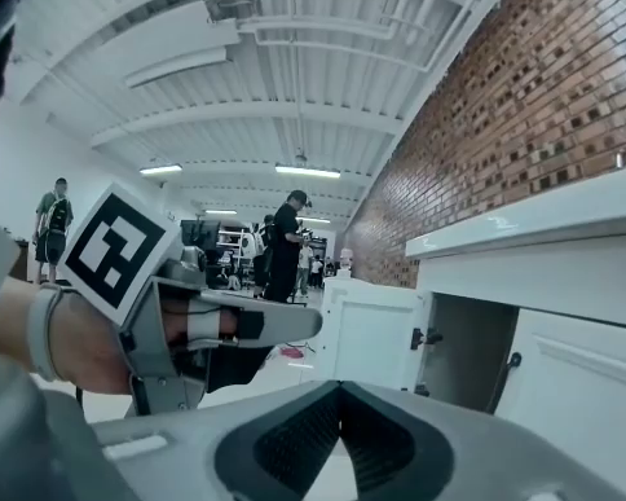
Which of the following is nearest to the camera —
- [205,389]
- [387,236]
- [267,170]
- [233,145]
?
[205,389]

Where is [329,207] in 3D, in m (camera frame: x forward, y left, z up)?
(4.802, -0.382, 1.050)

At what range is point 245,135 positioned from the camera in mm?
3229

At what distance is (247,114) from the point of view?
2.514 metres

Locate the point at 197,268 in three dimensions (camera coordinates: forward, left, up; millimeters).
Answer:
(153, 96, -12)

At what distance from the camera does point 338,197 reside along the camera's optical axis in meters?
4.712

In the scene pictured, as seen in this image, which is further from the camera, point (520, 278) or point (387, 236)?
point (387, 236)

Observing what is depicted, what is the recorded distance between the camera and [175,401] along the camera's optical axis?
0.315ft

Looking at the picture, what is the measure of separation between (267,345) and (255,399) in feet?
0.179

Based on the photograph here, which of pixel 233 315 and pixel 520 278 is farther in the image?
pixel 520 278

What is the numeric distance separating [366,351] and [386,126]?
2.956 metres

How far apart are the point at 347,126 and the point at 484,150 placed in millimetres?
2373

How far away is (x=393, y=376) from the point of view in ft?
1.420

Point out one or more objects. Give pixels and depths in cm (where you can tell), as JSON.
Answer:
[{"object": "closed door", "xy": [625, 392]}, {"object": "open door", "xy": [366, 333], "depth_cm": 45.2}]

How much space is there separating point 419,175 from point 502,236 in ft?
5.551

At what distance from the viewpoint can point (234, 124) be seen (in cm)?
297.0

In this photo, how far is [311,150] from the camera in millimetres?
3479

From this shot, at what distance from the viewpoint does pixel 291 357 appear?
1.483 meters
